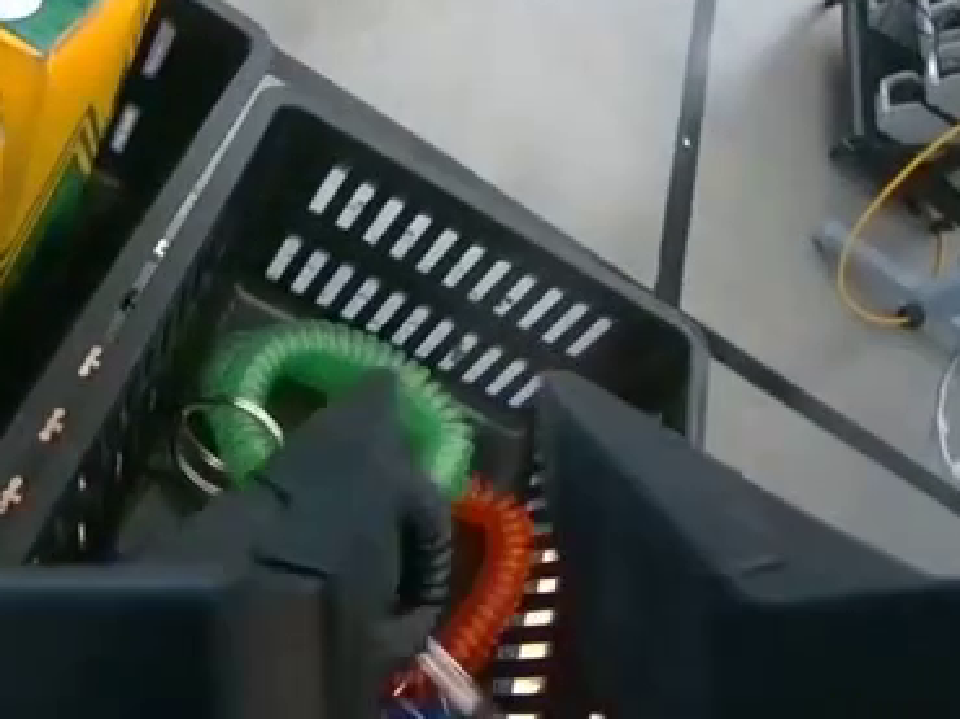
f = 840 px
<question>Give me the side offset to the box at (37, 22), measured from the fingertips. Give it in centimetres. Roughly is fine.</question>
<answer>left 5</answer>
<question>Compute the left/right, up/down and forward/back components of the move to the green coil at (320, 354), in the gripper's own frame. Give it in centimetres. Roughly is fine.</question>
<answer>left 3, down 3, forward 7</answer>
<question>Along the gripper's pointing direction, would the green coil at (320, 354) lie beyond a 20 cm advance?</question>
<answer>no</answer>
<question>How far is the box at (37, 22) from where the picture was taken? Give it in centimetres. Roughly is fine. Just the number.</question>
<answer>10</answer>
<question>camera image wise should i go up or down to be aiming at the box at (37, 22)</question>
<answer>up</answer>
